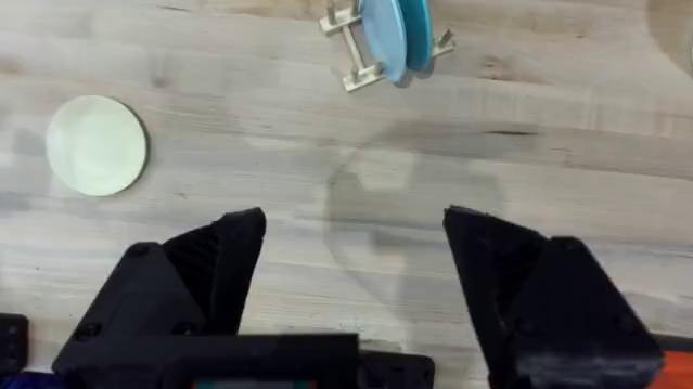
viewer distance to the spot at (565,146) = 45 cm
the spot at (260,144) distance from viewpoint = 46 cm
distance from camera to the spot at (420,370) = 47 cm
